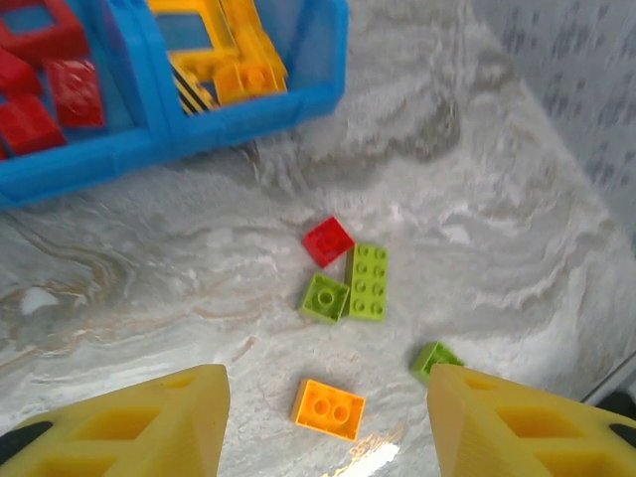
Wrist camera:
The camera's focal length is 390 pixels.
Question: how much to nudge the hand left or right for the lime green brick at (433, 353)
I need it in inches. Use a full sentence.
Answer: Taken left-right from the claw, the lime green brick at (433, 353) is located 3.6 in to the right.

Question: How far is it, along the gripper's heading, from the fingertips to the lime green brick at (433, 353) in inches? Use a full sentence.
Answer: In the pointing direction, the distance still to close between the jaws and the lime green brick at (433, 353) is 7.4 in.

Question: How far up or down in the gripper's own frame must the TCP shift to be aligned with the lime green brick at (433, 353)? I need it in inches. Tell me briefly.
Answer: It's 6.2 in down.

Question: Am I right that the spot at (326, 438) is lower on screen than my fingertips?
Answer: Yes.

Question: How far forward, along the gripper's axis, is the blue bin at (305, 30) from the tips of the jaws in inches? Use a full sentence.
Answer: Measured along the approach axis, the fingertips are short of the blue bin at (305, 30) by 12.2 in.

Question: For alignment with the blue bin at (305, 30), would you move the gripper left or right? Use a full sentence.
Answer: In the photo, the blue bin at (305, 30) is found to the left of the gripper.

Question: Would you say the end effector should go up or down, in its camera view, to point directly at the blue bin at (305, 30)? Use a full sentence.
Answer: In the wrist camera image, pointing straight at the blue bin at (305, 30) requires the gripper to move up.

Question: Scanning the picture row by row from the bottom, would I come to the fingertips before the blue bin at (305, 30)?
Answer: Yes.

